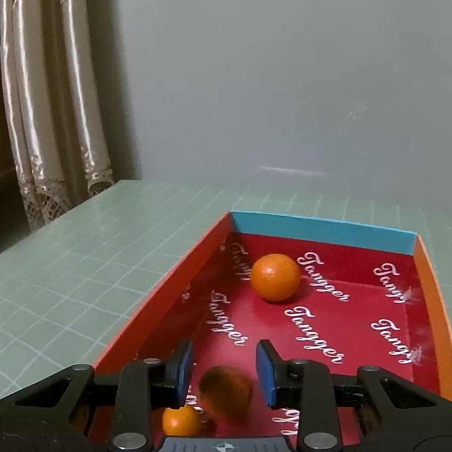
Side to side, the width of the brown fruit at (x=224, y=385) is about 31 millimetres.
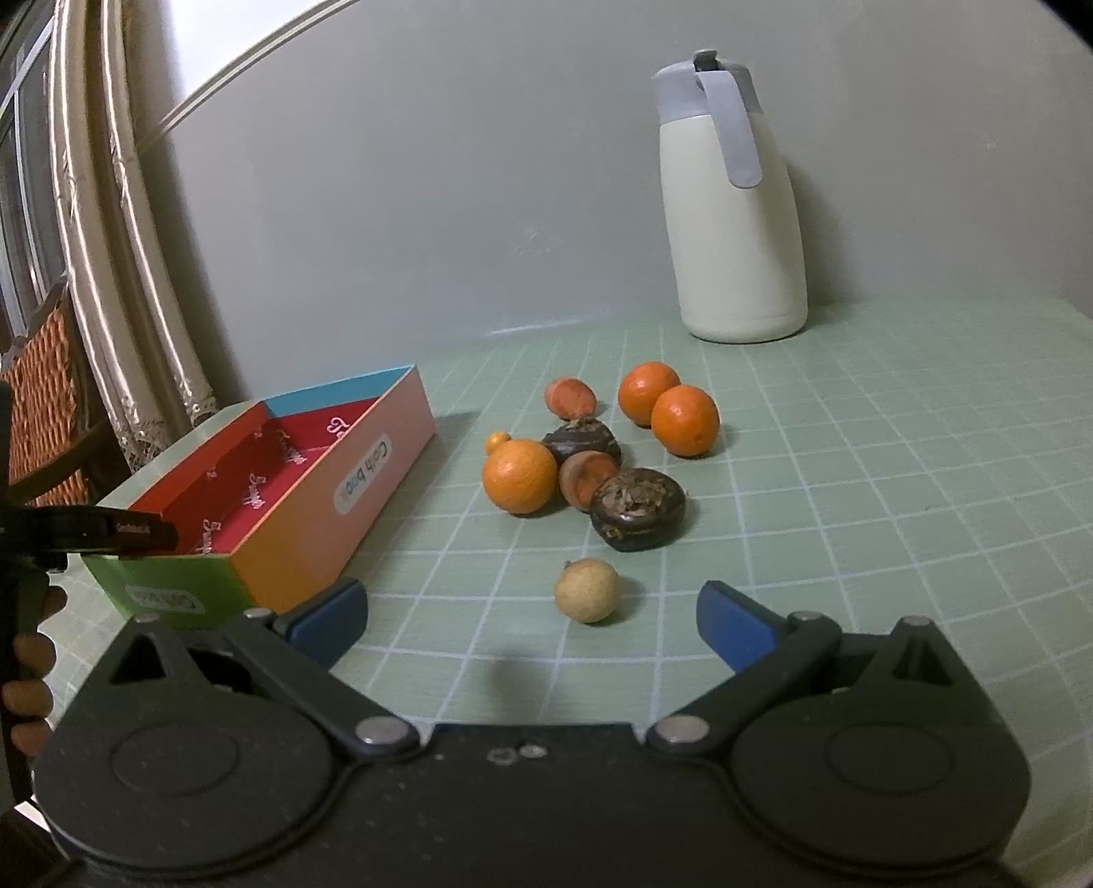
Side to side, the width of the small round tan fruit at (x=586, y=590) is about 24 millimetres.
